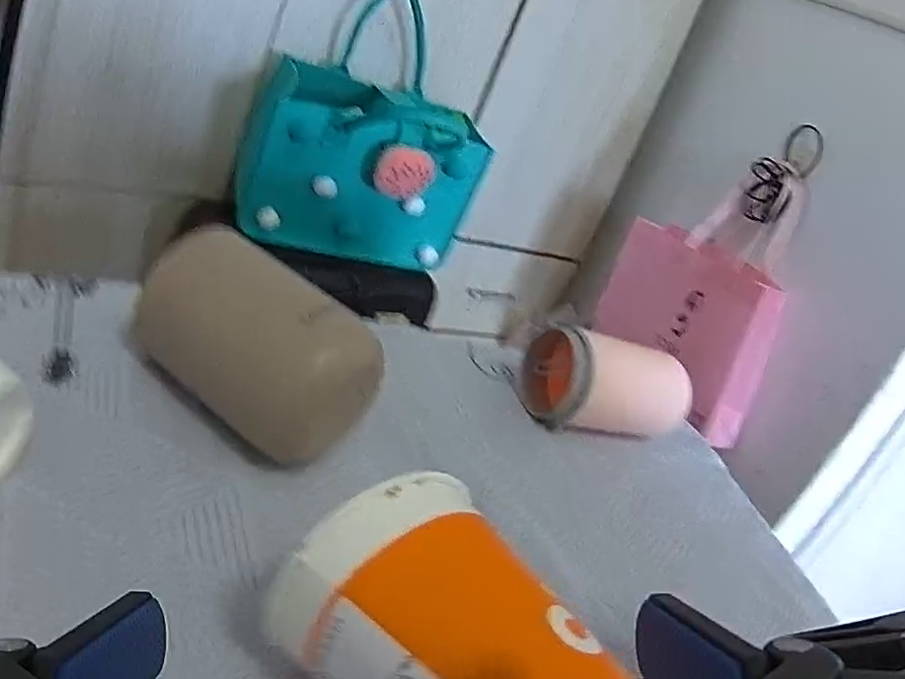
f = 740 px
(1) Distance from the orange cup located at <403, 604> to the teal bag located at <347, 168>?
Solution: About 734 mm.
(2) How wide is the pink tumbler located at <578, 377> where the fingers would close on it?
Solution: About 59 mm.
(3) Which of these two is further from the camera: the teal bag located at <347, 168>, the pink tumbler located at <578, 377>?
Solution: The teal bag.
